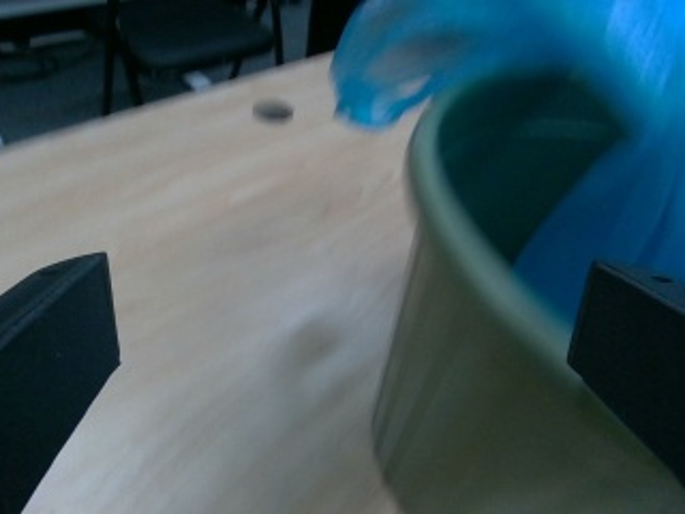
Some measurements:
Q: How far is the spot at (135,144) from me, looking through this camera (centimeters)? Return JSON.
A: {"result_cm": 46.9}
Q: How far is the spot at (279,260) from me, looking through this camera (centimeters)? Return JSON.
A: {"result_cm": 38.8}
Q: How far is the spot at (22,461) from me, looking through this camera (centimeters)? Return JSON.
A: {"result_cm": 5.9}
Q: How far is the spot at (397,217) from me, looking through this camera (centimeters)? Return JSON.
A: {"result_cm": 45.1}
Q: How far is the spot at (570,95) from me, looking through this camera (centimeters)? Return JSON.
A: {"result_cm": 23.0}
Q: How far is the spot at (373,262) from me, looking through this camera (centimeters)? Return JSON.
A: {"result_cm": 40.5}
